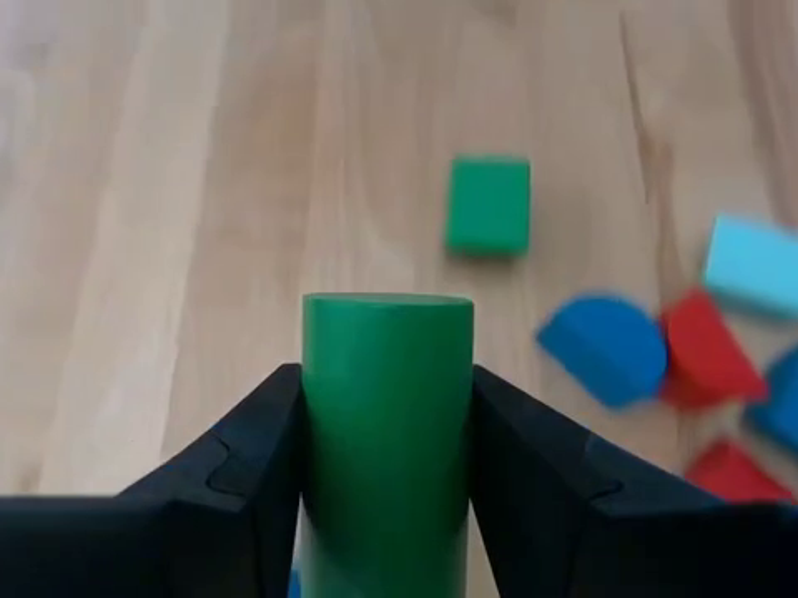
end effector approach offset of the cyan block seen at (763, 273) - 8.3 centimetres.
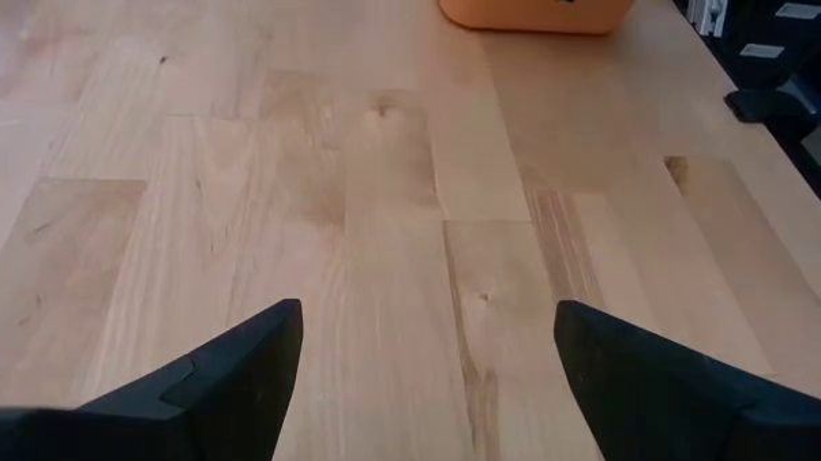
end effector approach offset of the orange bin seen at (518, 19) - 24.9 centimetres.
